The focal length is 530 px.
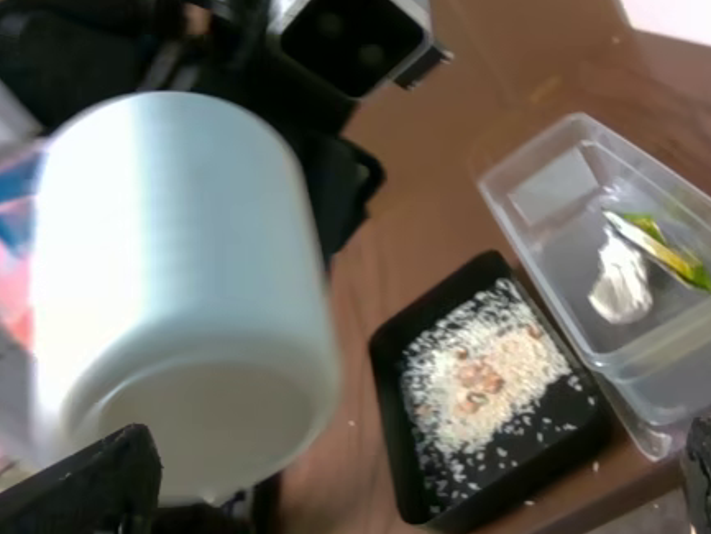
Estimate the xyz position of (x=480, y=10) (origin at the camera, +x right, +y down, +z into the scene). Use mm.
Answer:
(201, -411, 841)

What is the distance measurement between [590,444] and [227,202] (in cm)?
34.5

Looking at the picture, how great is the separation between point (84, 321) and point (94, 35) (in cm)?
18.3

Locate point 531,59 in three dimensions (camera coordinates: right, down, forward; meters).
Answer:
(0.298, -0.350, 0.877)

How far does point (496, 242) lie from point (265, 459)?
561 mm

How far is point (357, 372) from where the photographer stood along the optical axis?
67.0 centimetres

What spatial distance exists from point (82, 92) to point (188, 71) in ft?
0.306

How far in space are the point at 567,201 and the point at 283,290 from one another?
1.746ft

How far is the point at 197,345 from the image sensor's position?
0.117 metres

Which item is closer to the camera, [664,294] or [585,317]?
[664,294]

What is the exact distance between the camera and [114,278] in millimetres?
123

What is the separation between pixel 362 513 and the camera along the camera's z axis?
1.641ft

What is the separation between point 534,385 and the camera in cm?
46.2

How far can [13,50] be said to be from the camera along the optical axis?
256mm

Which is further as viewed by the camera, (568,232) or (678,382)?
(568,232)

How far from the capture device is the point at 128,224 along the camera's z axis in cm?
13.1

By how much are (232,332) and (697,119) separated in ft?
2.090

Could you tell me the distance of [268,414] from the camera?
13.4 cm

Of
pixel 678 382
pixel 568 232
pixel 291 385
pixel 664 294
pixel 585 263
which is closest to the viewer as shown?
pixel 291 385

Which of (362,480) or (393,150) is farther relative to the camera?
(393,150)

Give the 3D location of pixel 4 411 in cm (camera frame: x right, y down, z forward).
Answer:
(-25.1, 10.4, 40.5)

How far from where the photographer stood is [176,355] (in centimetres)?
11.6

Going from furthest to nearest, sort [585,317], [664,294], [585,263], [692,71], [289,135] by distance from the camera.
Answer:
1. [692,71]
2. [585,263]
3. [585,317]
4. [664,294]
5. [289,135]
